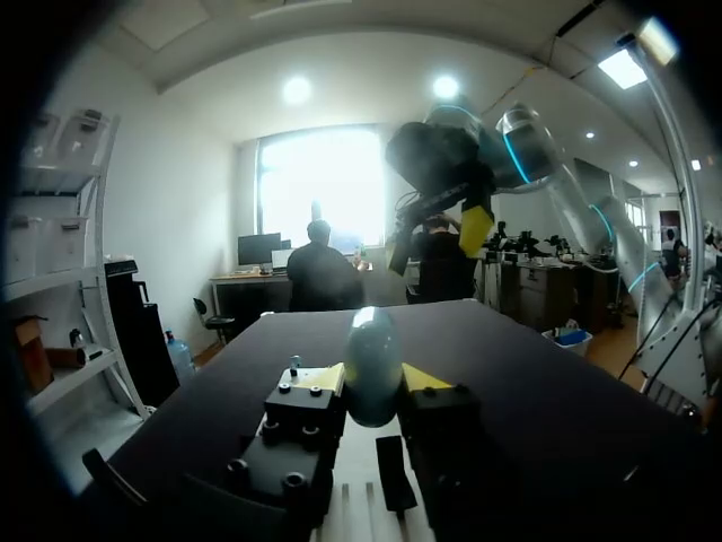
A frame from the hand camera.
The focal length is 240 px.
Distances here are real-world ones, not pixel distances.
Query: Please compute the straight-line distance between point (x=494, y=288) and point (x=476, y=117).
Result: 2.31 meters
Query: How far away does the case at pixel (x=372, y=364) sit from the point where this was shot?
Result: 0.09 meters
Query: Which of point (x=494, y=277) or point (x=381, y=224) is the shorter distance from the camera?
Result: point (x=494, y=277)
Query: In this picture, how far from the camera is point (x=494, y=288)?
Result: 2.27 meters
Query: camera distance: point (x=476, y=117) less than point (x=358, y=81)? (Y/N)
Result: Y
